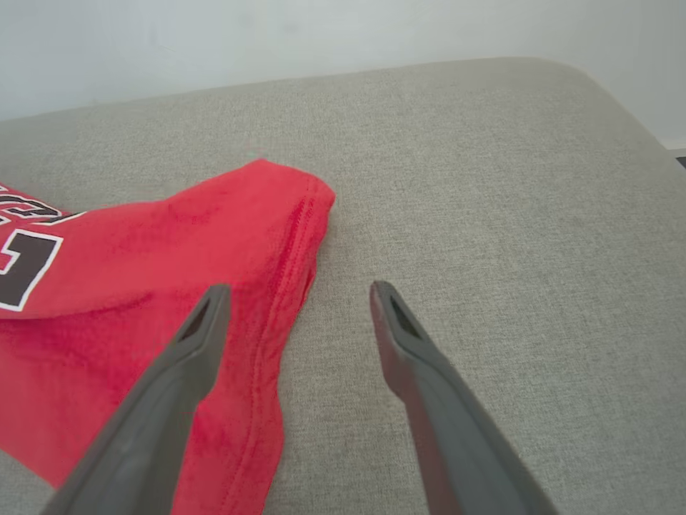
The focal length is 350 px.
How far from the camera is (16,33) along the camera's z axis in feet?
1.408

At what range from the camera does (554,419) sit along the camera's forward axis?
17.5 centimetres

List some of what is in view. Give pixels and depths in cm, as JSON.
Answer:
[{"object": "garment", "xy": [106, 285], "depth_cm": 17.7}]

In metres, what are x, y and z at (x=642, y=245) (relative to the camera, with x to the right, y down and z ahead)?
(0.195, -0.007, 0.238)

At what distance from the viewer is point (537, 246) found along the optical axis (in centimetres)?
23.4

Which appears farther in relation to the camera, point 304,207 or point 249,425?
point 304,207

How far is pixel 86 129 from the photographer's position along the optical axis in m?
0.326

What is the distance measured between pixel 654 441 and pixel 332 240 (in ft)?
0.659

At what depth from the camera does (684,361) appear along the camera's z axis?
0.635ft

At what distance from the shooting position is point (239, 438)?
16.2 cm

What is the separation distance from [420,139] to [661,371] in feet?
0.716

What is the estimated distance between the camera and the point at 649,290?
218mm

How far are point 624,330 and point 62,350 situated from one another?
0.317 metres

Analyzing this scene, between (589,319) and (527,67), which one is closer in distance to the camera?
(589,319)

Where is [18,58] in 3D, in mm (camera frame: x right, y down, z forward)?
(-453, -281, 451)

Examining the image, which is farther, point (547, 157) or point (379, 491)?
point (547, 157)

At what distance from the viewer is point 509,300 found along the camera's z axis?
0.691 feet

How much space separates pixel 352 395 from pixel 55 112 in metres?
0.424
